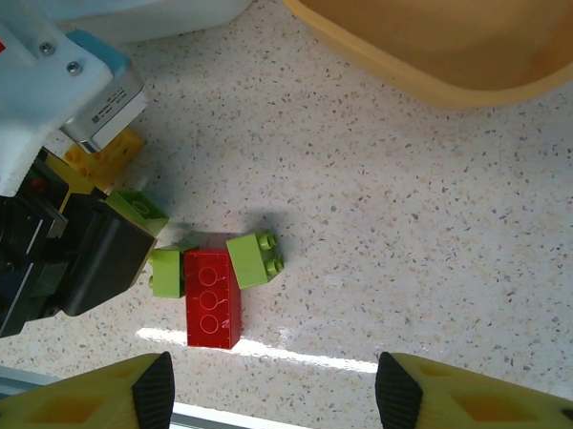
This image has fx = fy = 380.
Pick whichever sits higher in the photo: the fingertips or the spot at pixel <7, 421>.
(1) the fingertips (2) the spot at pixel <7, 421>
(1)
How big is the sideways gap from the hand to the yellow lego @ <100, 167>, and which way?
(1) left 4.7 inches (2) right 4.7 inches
(1)
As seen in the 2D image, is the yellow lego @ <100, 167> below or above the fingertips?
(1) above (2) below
(1)
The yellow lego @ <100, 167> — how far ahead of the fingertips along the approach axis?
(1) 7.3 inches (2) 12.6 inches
(1)
